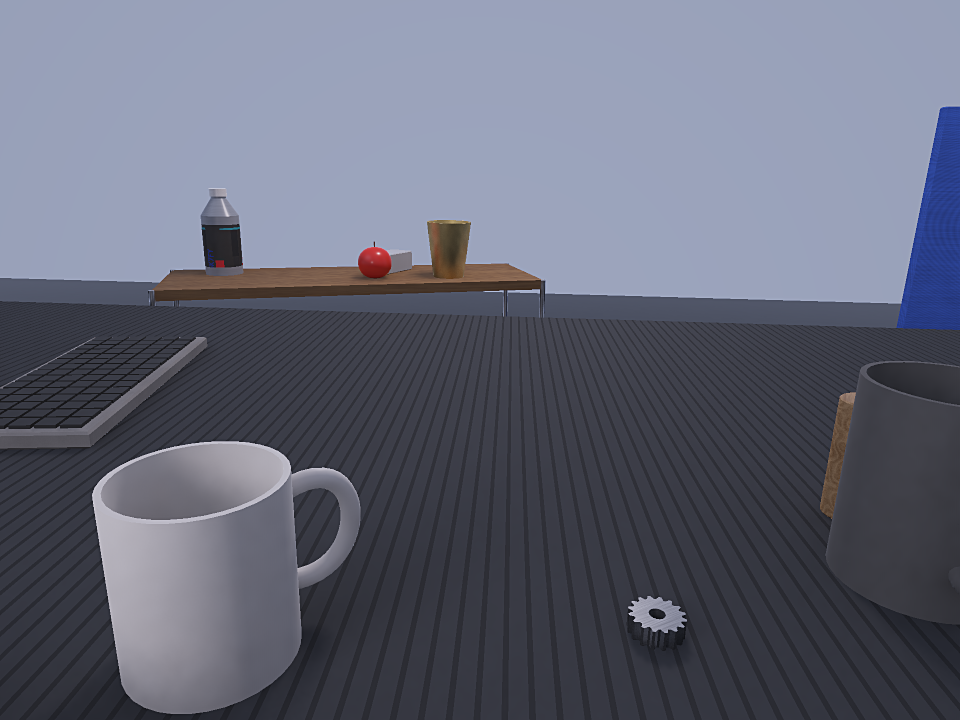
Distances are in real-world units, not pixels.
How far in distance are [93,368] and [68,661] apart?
43.3 centimetres

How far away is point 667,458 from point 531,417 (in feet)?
0.430

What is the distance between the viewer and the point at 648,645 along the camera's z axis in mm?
317

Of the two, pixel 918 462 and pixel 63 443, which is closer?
pixel 918 462

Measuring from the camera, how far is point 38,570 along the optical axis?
36.5 centimetres

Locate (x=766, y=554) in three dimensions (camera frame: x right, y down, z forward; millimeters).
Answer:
(170, 115, 395)

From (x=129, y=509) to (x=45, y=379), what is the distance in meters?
0.417

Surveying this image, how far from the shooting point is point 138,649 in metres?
0.267

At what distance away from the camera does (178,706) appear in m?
0.271

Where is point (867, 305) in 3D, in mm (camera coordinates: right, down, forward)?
(2635, -371, 4530)

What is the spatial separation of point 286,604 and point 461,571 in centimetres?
11.0

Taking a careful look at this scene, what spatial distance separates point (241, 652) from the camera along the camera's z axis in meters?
0.274

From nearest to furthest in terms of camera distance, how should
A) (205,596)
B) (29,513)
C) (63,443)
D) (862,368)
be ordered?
(205,596) < (862,368) < (29,513) < (63,443)

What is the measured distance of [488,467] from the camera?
50.2cm

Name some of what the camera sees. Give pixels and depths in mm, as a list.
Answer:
- keyboard (89, 390): 599 mm
- mug (210, 571): 258 mm

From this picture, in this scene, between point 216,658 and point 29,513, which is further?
point 29,513

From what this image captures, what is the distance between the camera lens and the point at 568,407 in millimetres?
631

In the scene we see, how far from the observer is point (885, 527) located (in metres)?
0.342
